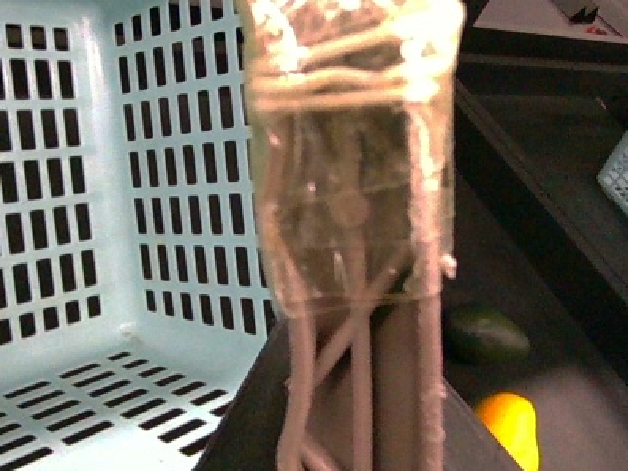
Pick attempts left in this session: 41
Say which is nearer to the lens: pixel x=404, y=406 or pixel x=98, y=406. Pixel x=404, y=406.
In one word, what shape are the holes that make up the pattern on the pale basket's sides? Rectangular
Compared with pixel x=138, y=446, is pixel x=538, y=193 farther from the camera? (yes/no) Yes.
Could you estimate how far the dark green fruit located at x=488, y=332 is from the camera? No need to be exact. Roughly 696 mm.
Am I right that pixel x=143, y=275 is closer to the camera than pixel x=620, y=204, or not? (yes/no) Yes.
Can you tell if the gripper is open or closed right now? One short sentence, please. I can't tell for sure, because the parts of the gripper in view don't clearly show whether there is a gap between its fingers.
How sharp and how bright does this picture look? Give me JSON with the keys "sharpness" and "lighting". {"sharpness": "somewhat soft and grainy", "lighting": "uneven, with a bright basket and dark surroundings"}
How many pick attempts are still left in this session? 41 pick attempts
